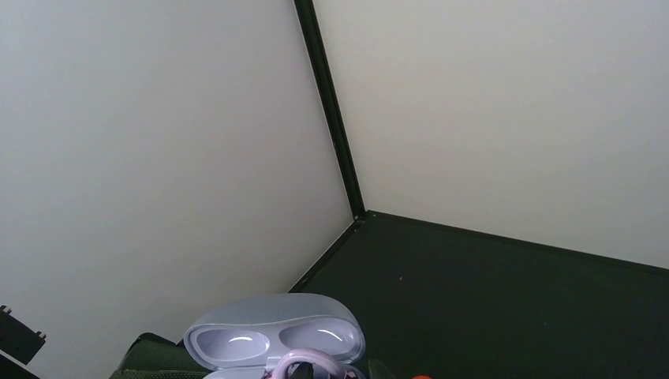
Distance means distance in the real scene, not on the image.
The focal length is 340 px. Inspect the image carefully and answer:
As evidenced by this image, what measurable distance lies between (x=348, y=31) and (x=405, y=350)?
0.648 m

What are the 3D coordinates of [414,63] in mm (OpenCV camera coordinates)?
(170, -257, 689)

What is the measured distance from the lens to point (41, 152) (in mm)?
458

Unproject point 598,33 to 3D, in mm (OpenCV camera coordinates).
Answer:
(394, -231, 496)

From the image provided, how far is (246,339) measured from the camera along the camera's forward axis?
12.6 cm

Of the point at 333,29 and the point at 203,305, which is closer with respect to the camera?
the point at 203,305

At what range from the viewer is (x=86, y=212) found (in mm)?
505

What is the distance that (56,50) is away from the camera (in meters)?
0.455

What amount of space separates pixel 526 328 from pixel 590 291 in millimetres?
143

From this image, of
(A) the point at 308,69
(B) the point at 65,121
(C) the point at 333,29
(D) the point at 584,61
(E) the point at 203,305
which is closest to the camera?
(B) the point at 65,121

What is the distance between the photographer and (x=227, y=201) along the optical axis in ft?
2.274

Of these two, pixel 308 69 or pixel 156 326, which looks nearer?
pixel 156 326

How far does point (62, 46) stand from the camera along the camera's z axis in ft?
1.508

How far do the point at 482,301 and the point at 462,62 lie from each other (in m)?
0.445

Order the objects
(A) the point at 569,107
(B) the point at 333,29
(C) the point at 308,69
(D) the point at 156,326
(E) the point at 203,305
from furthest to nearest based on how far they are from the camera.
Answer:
(C) the point at 308,69 > (B) the point at 333,29 > (E) the point at 203,305 > (D) the point at 156,326 > (A) the point at 569,107

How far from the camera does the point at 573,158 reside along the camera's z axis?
0.609 m

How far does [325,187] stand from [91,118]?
55.4cm

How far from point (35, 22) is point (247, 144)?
0.366m

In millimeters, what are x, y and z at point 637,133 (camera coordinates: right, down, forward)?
(485, -90, 534)

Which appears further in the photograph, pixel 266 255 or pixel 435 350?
pixel 266 255

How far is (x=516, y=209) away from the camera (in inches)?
28.72

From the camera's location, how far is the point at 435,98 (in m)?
0.705

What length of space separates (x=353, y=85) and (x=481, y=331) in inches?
22.74
